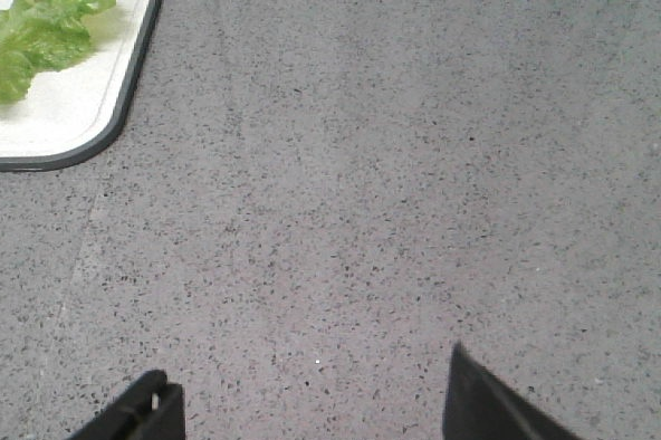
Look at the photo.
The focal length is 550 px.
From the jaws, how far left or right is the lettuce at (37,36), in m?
Probably 0.199 metres left.
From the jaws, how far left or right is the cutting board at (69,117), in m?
Probably 0.159 metres left.
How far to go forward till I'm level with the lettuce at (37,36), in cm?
34.0 centimetres more.
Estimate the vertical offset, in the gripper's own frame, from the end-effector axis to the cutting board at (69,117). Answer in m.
You'd move 0.027 metres up.
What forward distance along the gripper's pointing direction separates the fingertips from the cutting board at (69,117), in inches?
11.0 inches from the fingertips.
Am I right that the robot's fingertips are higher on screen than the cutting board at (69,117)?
No.
